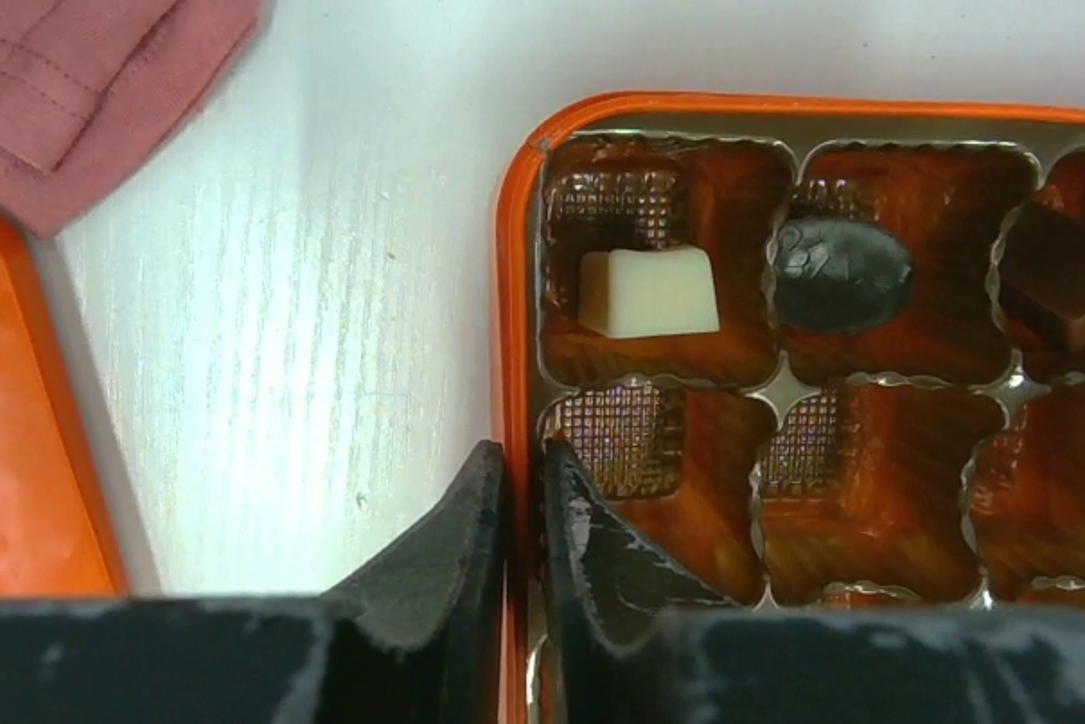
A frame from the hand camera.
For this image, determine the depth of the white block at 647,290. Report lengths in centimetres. 14cm
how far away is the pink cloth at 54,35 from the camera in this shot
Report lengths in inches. 6in
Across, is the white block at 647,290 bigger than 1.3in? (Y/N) N
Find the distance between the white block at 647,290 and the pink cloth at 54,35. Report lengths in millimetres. 121mm
